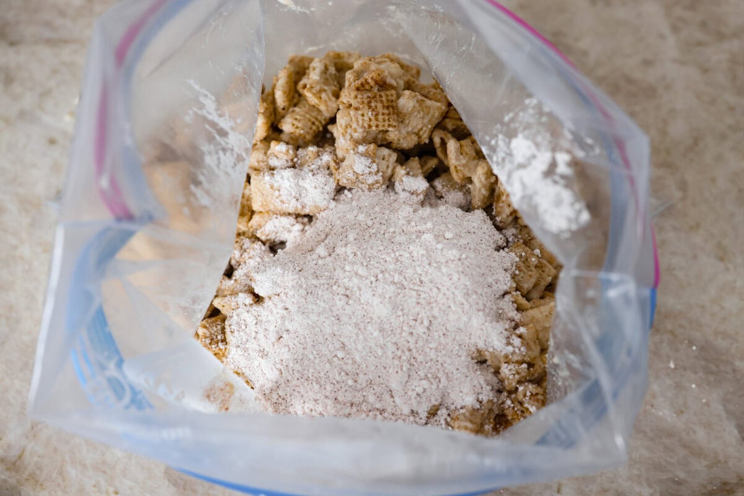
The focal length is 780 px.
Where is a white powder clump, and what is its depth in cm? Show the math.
Pixel: (377, 313)
Edges: (225, 358), (511, 271)
Size in pixels = √((511 - 225)² + (358 - 271)²) = 299 px
Physical size ≈ 9.3 cm
Distance = focal length · physical size / size in pixels = 780 · 9.3 / 299 = 24.3 cm
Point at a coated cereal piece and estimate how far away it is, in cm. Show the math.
Pixel: (292, 190)
Edges: (250, 192), (335, 188)
Size in pixels = √((335 - 250)² + (192 - 188)²) = 85 px
Physical size ≈ 2.8 cm
Distance = focal length · physical size / size in pixels = 780 · 2.8 / 85 = 25.7 cm
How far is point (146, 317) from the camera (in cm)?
24.0
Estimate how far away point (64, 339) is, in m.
0.219
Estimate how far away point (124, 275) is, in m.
0.233
